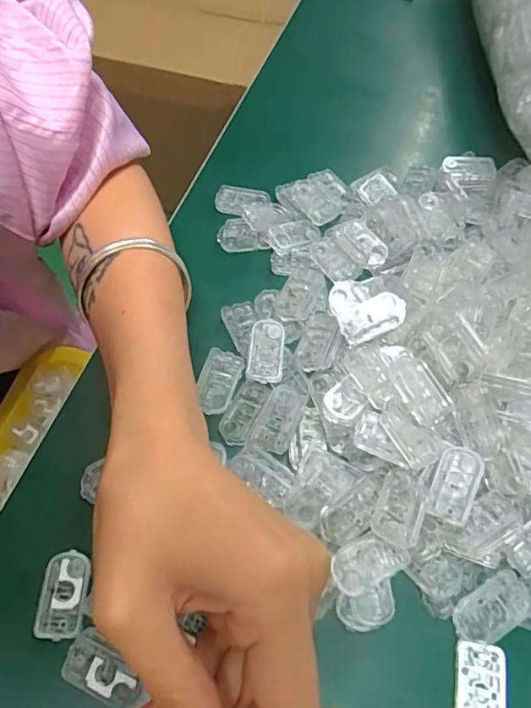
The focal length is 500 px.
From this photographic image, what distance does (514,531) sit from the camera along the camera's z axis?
0.756 feet

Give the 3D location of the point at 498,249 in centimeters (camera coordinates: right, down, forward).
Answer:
(14.3, -6.4, 30.4)

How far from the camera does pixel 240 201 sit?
0.343 metres

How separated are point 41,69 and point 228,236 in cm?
13.6

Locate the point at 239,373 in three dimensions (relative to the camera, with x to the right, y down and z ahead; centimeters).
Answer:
(-1.5, 1.1, 28.5)

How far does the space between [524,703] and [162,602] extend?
180 mm

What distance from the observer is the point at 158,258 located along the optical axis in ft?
0.834

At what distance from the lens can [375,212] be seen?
324 mm

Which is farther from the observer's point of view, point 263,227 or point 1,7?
point 263,227

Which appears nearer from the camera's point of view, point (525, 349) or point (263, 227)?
point (525, 349)

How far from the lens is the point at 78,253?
0.265m

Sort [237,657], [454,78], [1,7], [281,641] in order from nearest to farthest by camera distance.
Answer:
[281,641], [237,657], [1,7], [454,78]

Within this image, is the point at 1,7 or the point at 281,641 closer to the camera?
the point at 281,641

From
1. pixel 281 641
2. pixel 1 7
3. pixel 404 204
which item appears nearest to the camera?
pixel 281 641

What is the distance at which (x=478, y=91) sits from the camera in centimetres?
41.0

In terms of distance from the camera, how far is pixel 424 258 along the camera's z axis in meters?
0.298

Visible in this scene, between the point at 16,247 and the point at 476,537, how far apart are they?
0.282 metres

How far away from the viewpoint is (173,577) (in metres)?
0.148

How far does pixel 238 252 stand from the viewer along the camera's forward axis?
0.326 meters

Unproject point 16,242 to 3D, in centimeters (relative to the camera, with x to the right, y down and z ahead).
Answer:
(-13.6, -6.1, 27.1)

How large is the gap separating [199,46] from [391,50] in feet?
2.747

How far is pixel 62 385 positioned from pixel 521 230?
0.366 m

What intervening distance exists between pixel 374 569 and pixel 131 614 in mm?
124
